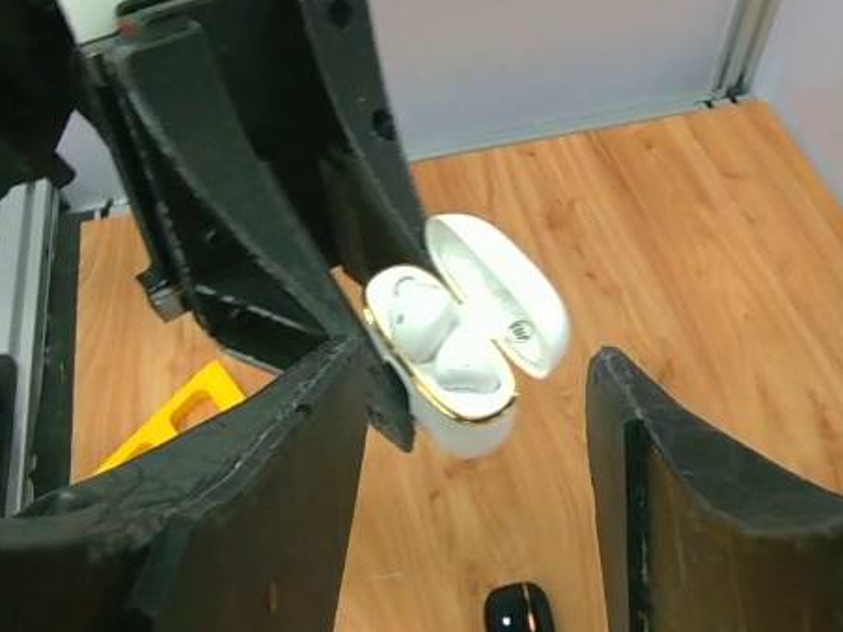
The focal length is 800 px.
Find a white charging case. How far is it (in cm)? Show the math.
Position in the image: (495, 282)
Edge pixels: (407, 389), (534, 262)
Size in pixels = √((534 - 407)² + (389 - 262)²) = 180 px
True size ≈ 4.3 cm
Distance = focal length · true size / size in pixels = 800 · 4.3 / 180 = 19.1 cm
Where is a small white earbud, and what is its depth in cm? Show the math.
Position in the image: (424, 319)
Edge pixels: (408, 359), (433, 284)
Size in pixels = √((433 - 408)² + (359 - 284)²) = 79 px
True size ≈ 1.9 cm
Distance = focal length · true size / size in pixels = 800 · 1.9 / 79 = 19.2 cm
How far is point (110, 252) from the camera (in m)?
0.721
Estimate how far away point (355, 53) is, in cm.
21.9
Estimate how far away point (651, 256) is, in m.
0.737
